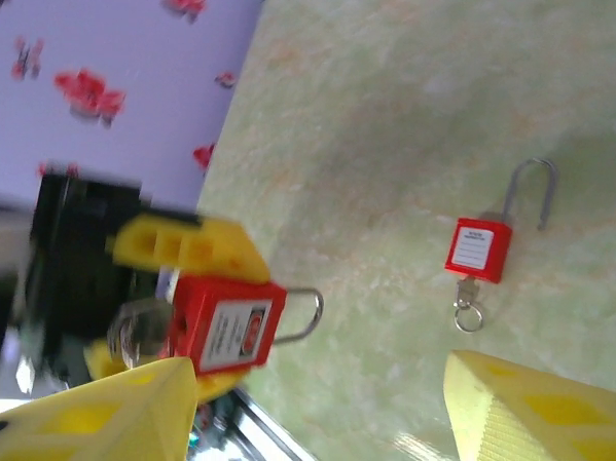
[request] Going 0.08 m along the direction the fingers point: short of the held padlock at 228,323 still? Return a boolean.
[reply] false
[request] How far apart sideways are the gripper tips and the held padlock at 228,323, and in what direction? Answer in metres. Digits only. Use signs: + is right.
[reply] -0.034
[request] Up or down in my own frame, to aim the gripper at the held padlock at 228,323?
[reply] down
